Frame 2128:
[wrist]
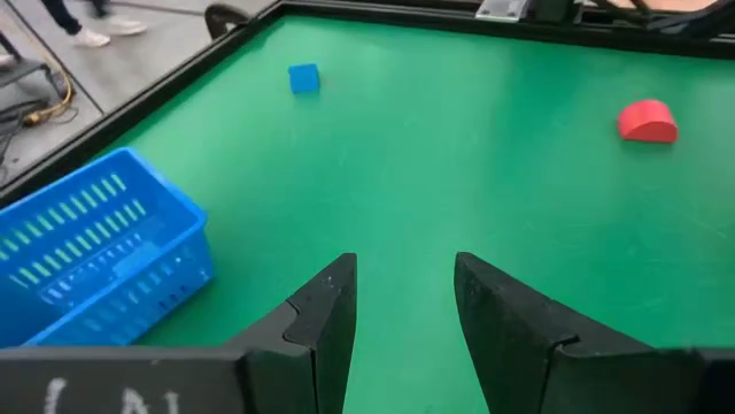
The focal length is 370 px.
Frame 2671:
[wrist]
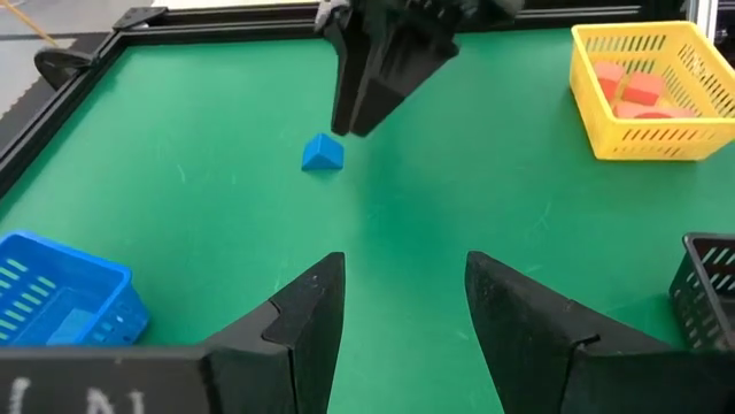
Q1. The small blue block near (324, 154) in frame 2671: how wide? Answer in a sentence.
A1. That'd be about 4 cm.

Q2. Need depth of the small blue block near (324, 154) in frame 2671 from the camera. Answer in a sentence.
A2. Its depth is about 35 cm.

